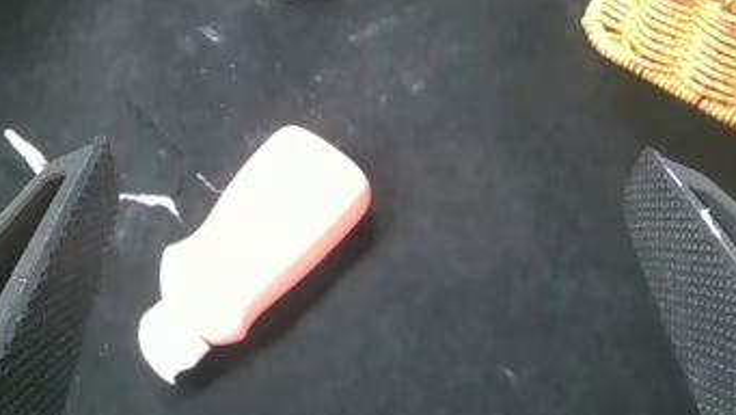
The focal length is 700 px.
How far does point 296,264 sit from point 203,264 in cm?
3.8

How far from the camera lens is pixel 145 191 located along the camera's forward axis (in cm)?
33.8

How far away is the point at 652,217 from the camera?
116mm

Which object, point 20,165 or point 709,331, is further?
point 20,165

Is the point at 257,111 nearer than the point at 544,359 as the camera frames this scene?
No

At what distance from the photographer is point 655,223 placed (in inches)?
4.54

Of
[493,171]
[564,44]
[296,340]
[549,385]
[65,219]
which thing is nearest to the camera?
[65,219]

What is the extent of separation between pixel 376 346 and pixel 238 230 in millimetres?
74

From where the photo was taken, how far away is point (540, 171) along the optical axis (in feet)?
1.02

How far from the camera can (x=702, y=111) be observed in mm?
310

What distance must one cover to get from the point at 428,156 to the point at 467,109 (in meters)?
0.03

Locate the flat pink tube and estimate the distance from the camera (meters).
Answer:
(260, 230), 0.289 meters

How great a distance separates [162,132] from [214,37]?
0.06 m

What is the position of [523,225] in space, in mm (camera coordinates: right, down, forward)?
(64, 8, 299)

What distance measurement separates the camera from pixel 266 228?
289mm

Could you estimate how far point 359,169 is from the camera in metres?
0.30

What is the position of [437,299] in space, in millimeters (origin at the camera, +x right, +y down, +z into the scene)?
(28, 38, 291)

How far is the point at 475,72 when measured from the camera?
33.8cm
